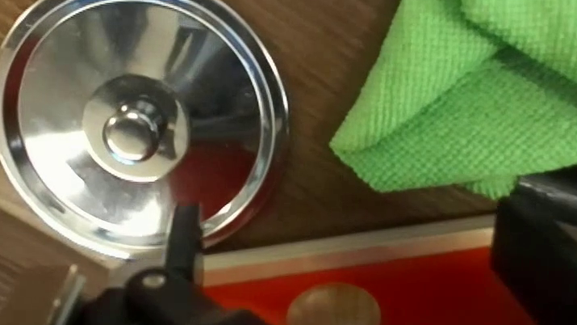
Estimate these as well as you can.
Prompt: Could you check if the surface at [377, 104] is closer to the camera than 8 cm? Reply YES or NO.
Response: NO

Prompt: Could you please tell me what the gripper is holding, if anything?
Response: Nothing, as far as can be seen.

Prompt: What distance separates the round silver metal lid at [73, 112] from the camera? Use a full sentence.
Response: In this image, the depth of the round silver metal lid at [73, 112] is roughly 19.3 cm.

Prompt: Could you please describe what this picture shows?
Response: A shiny round metal lid with a knob and a crumpled green cloth lie on a brown wooden surface, with a red area edged in a pale border below them and dark gripper parts at the bottom left and right.

Prompt: If I'm looking through this camera, how far away is the surface at [156, 217]? Use a full sentence.
Response: In this image, the depth of the surface at [156, 217] is roughly 20.7 cm.

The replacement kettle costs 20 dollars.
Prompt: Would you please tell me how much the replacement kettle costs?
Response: 20 dollars

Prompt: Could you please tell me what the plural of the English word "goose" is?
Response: Geese

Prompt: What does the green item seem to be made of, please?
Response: Textured fabric

